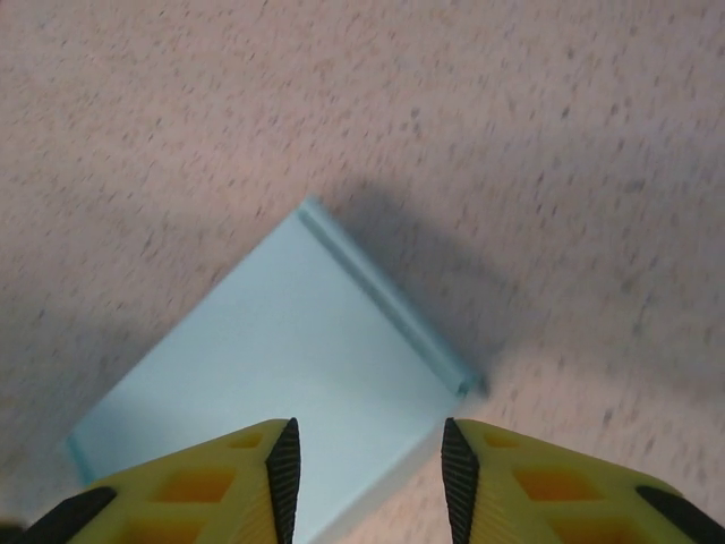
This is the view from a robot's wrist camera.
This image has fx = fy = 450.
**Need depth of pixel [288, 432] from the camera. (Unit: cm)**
8.3 cm

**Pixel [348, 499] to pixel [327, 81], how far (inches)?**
8.4 in

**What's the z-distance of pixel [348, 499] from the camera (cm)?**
15.1 cm

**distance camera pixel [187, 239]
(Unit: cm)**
25.3 cm

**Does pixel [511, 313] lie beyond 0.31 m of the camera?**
no

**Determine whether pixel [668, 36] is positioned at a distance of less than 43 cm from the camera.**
yes

